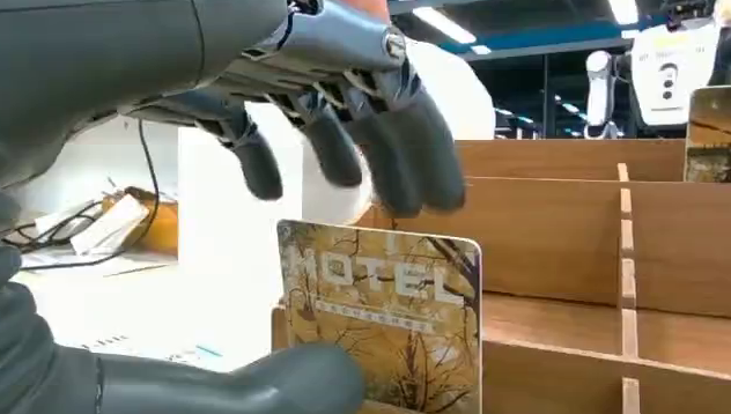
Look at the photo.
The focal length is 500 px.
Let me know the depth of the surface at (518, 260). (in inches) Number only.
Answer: 8.2
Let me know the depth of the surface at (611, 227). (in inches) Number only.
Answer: 7.5
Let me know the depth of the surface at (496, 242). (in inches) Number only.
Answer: 8.3
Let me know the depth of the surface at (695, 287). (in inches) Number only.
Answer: 7.1
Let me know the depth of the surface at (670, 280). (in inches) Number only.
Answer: 7.2
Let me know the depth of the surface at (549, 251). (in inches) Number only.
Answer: 8.0
